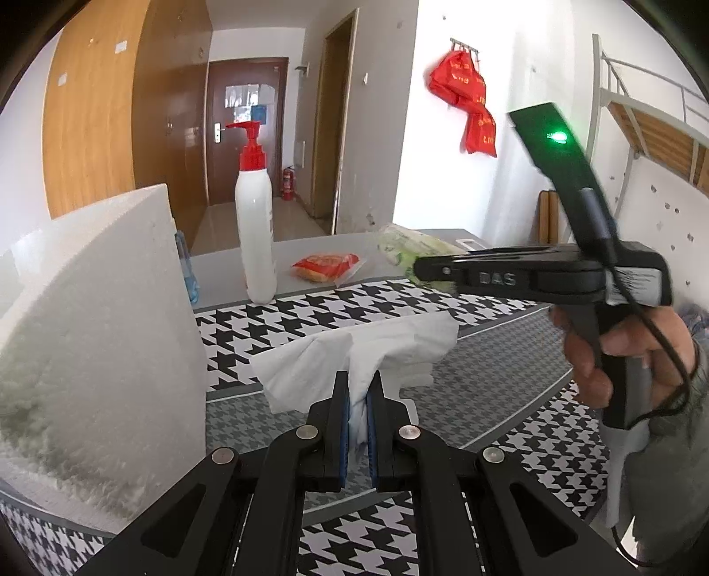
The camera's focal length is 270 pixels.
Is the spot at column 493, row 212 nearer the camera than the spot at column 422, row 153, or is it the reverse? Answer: the spot at column 422, row 153
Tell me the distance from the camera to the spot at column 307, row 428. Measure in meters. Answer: approximately 0.08 meters
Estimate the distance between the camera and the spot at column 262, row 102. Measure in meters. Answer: approximately 2.58 meters
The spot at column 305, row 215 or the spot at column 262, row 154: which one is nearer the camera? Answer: the spot at column 262, row 154
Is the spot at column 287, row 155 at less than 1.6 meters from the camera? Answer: no
